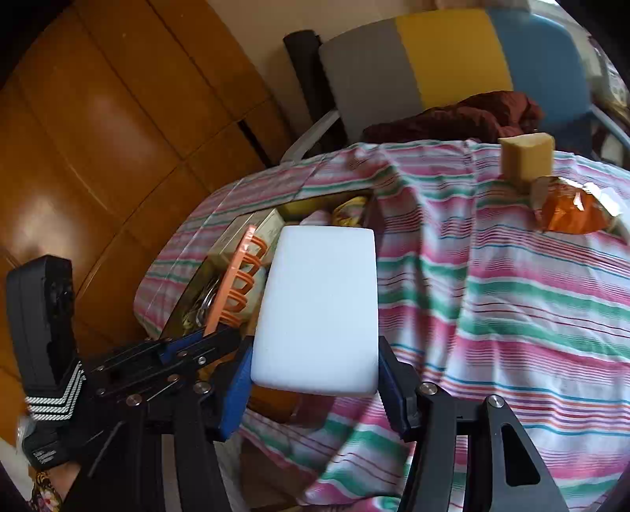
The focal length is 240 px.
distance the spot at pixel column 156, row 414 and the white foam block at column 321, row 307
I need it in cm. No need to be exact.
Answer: Close to 9 cm.
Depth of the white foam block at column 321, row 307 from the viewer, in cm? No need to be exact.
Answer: 11 cm.
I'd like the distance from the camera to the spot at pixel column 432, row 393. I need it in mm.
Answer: That's 70 mm.
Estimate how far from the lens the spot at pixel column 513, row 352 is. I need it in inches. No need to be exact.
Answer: Estimated at 6 in.
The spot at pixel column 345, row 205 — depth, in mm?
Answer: Maybe 280 mm.
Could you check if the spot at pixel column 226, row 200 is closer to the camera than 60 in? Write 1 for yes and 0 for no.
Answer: 1
